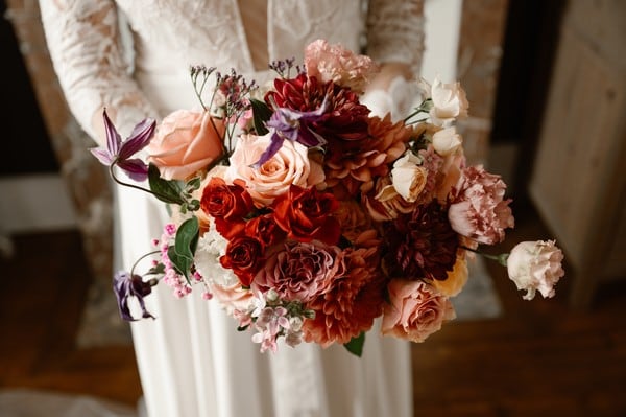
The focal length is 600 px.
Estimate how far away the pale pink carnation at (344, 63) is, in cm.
65.1
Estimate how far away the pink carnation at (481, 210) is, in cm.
62.9
